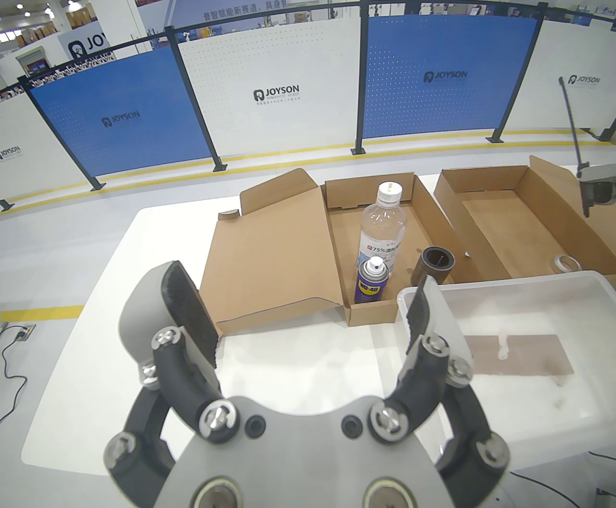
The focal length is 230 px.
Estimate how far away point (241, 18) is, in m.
1.640
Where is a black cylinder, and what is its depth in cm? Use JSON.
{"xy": [433, 265], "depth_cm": 35.2}
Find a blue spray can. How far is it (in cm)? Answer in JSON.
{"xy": [370, 280], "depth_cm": 32.1}
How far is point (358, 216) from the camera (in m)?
0.536
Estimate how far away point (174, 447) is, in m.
0.294
